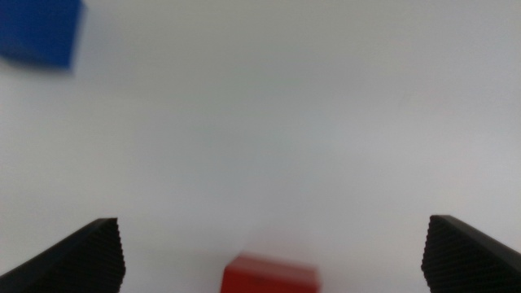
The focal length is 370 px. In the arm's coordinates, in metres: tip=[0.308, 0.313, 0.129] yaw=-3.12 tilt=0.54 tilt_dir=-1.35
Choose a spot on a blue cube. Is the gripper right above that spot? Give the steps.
Blue cube: pixel (38, 21)
Spot straight below the gripper: (293, 227)
Error right in the picture: about -0.155 m
Error up in the picture: about 0.126 m
Picture right, in the arm's axes = (cos(yaw), sin(yaw)) = (cos(-3.12), sin(-3.12)) = (-1.000, -0.022)
Picture up, in the arm's axes = (-sin(yaw), cos(yaw)) = (0.022, -1.000)
Move = error right * picture right + error up * picture up = -0.155 * (-1.000, -0.022) + 0.126 * (0.022, -1.000) = (0.158, -0.123) m
Goal = tip + move = (0.308, 0.313) + (0.158, -0.123) = (0.466, 0.190) m
Distance to move = sqrt(0.158^2 + (-0.123)^2) = 0.200 m
Lined up (within 0.02 m)? 0.200 >= 0.02, so no
